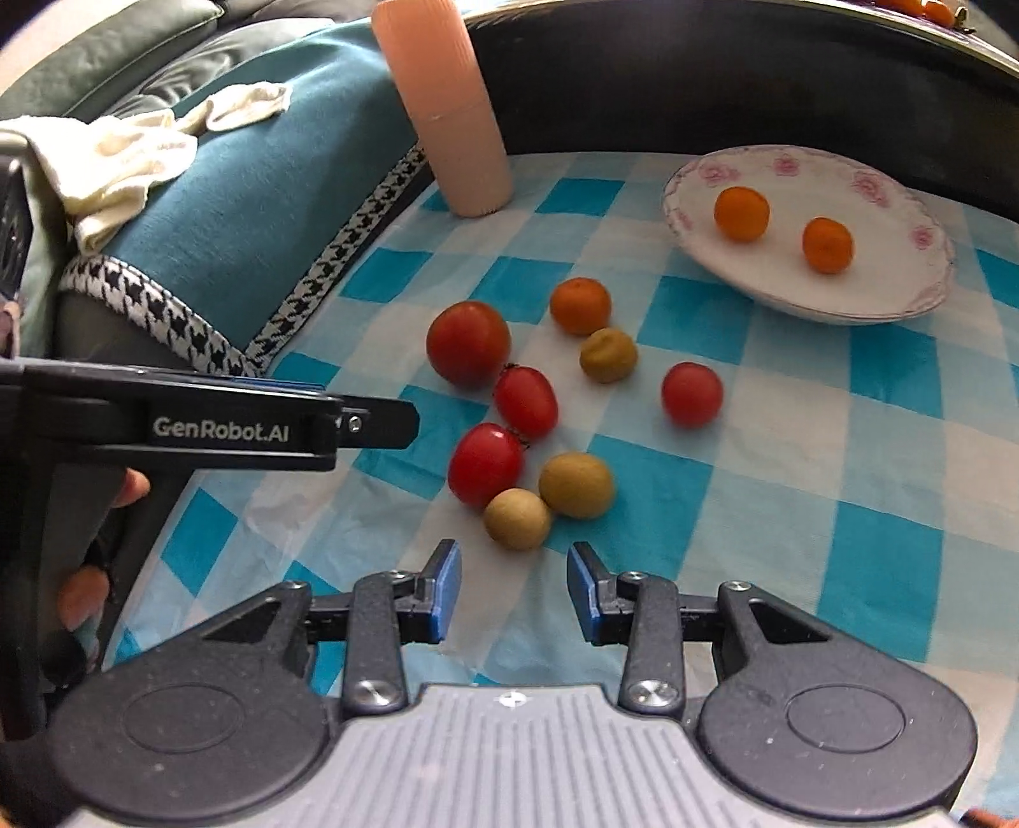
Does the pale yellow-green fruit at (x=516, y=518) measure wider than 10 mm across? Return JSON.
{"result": true}
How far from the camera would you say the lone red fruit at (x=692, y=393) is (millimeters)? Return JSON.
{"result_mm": 186}
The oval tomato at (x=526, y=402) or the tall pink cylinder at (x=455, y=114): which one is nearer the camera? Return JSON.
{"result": "oval tomato"}
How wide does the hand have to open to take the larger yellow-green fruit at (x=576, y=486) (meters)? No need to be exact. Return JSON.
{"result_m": 0.03}
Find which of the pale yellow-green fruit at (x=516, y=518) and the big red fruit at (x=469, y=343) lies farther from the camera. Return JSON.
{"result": "big red fruit"}
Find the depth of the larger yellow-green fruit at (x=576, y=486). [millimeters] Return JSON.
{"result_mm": 179}
